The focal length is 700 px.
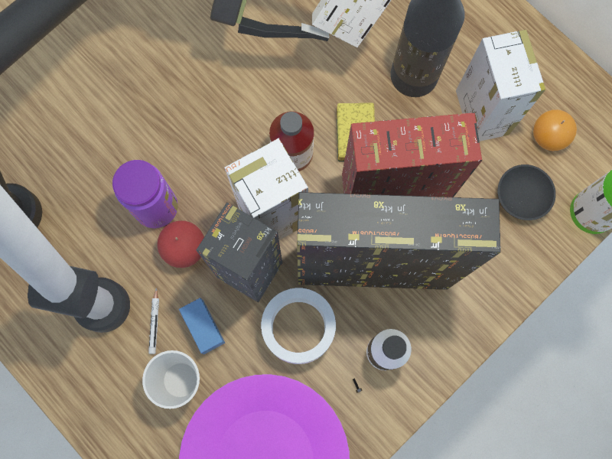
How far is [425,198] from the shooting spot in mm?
765

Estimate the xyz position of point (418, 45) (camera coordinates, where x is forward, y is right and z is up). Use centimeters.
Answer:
(94.8, 15.2, 24.9)

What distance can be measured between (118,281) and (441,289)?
47.6 cm

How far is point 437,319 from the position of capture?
40.27 inches

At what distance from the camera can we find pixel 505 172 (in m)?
1.05

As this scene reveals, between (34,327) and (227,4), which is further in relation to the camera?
(34,327)

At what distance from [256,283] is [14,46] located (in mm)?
394

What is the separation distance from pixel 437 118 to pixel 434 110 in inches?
9.37

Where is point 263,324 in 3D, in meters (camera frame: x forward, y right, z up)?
(0.972, -0.059, -0.132)

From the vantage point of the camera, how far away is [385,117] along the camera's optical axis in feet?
3.58

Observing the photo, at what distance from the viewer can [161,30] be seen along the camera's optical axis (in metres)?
1.12

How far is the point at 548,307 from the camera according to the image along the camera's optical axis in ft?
6.09

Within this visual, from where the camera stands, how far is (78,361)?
3.304 ft

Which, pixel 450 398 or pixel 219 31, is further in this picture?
pixel 450 398

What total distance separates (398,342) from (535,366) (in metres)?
1.06

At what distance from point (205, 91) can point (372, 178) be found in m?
0.36

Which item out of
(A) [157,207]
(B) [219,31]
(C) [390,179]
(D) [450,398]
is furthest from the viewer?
(D) [450,398]

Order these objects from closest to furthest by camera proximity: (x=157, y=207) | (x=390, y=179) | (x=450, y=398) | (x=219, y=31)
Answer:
(x=390, y=179)
(x=157, y=207)
(x=219, y=31)
(x=450, y=398)

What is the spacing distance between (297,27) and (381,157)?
25.6 centimetres

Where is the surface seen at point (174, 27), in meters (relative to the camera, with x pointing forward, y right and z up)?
(1.126, -0.212, 0.325)

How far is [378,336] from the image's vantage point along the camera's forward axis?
0.93 meters

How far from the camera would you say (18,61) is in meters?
1.11
